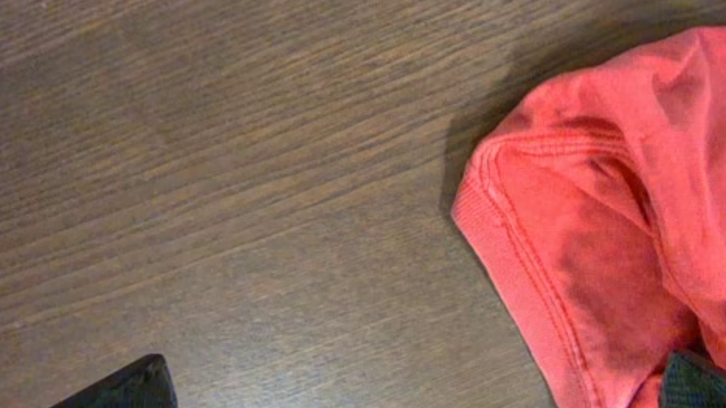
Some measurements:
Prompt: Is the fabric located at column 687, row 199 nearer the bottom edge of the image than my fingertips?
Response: no

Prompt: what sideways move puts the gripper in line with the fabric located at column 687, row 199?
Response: 102 millimeters right

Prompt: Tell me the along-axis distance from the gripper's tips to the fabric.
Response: roughly 101 millimeters

